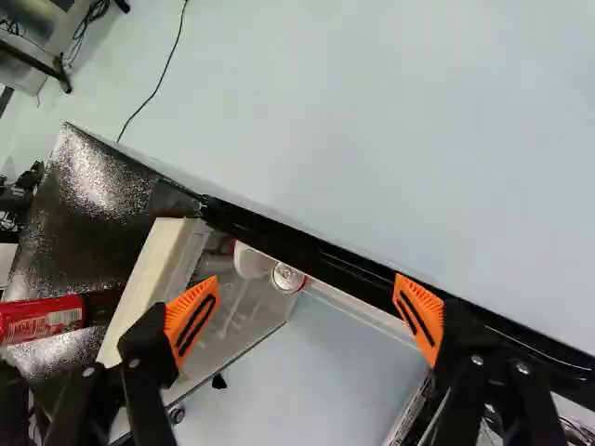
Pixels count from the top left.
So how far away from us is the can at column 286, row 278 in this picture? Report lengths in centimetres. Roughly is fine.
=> 32 centimetres.
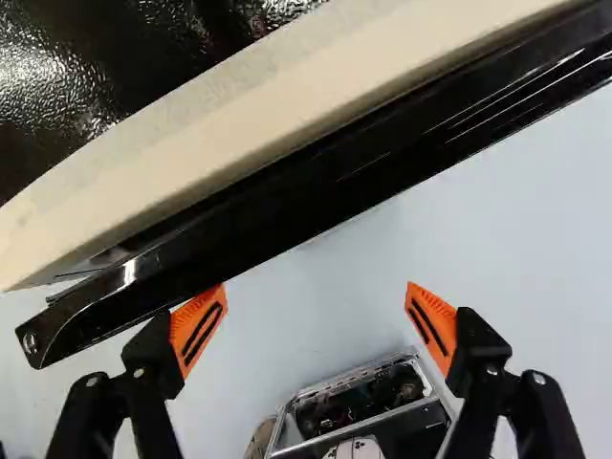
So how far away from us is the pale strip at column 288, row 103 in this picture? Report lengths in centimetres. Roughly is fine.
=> 11 centimetres.
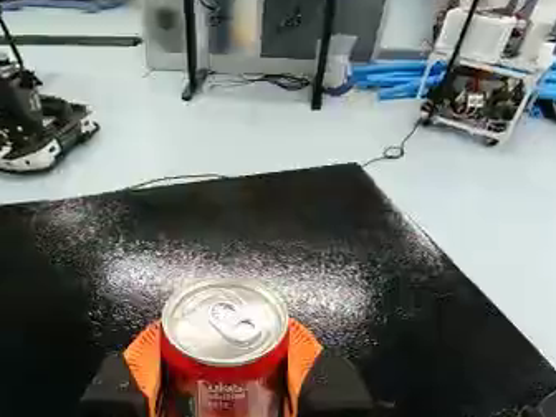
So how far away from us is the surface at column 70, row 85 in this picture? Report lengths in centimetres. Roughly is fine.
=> 288 centimetres.
